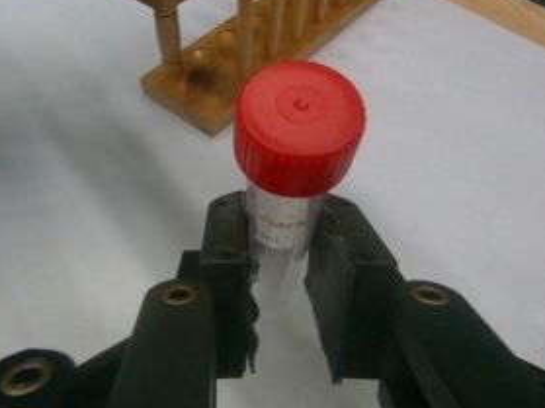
Which is nearer in depth, the wooden rack @ [264, 40] or the red-capped tube @ [290, 180]? Answer in JSON.
Answer: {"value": "red-capped tube"}
From the camera, how far is point [143, 325], in cm? Answer in JSON.
Answer: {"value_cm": 6.3}
does the camera sit more than 20 cm from point [368, 129]
Answer in JSON.
Answer: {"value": true}
Point [368, 303] and point [387, 229]: which is further from the camera? Answer in JSON.
Answer: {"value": "point [387, 229]"}
Please give distance of the wooden rack @ [264, 40] from the red-capped tube @ [290, 180]. [cm] Answer in JSON.
Answer: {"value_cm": 25.6}
